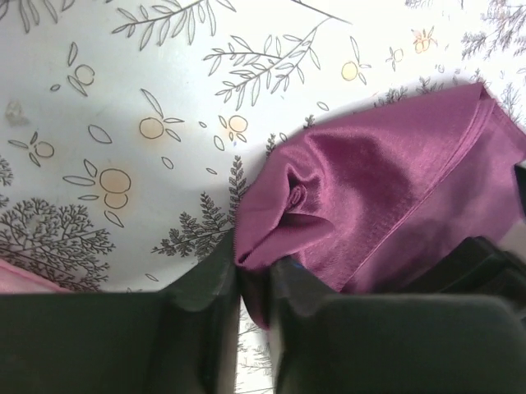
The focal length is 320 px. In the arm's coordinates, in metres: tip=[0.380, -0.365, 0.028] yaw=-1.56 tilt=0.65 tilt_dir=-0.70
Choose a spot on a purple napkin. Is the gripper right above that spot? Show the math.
Purple napkin: at (371, 193)
Where the gripper would land: (248, 233)
Gap right in the picture ≈ 0.058 m
Gap up in the picture ≈ 0.016 m
Picture right, in the arm's axes = (cos(yaw), sin(yaw)) = (cos(-1.56), sin(-1.56)) = (0.011, -1.000)
Picture up, in the arm's axes = (-sin(yaw), cos(yaw)) = (1.000, 0.011)
Move = gap right × picture right + gap up × picture up = 0.058 × (0.011, -1.000) + 0.016 × (1.000, 0.011) = (0.017, -0.058) m
Target = tip + move = (0.380, -0.365) + (0.017, -0.058) = (0.397, -0.423) m
Length of the move = √(0.017² + (-0.058)²) = 0.060 m
Lined up (within 0.02 m)? 0.060 ≥ 0.02, so no
